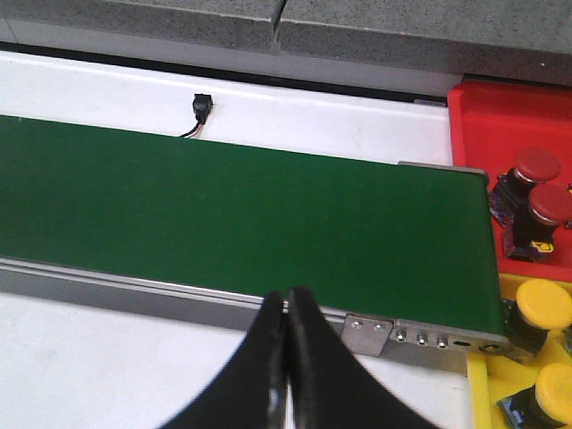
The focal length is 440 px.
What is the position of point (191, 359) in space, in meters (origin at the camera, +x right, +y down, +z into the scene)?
(-0.075, 0.127, 0.361)

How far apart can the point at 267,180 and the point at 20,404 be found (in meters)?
0.26

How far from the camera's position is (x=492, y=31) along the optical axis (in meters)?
0.48

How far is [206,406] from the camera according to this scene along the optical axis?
6.6cm

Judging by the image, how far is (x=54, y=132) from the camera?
0.42 meters

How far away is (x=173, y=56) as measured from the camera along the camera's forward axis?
57.1 centimetres

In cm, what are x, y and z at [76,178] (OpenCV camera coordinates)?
(-17.9, -2.2, 38.4)

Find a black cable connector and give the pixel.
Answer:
[202,105]

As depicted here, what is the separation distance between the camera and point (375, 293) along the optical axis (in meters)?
0.32

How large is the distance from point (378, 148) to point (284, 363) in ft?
1.45

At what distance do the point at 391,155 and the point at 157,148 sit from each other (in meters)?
0.26

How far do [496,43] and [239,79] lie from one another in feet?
0.99

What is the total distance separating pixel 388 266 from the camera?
1.092ft

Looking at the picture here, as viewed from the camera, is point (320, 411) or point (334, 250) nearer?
point (320, 411)

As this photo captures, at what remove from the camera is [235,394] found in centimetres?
6.9

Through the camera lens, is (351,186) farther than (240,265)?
Yes

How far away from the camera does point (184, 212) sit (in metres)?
0.36

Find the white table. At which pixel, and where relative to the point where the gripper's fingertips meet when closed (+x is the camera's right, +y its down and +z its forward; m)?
(296, 113), offset (0.013, -0.143, 0.422)

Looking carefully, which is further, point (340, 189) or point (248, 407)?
point (340, 189)
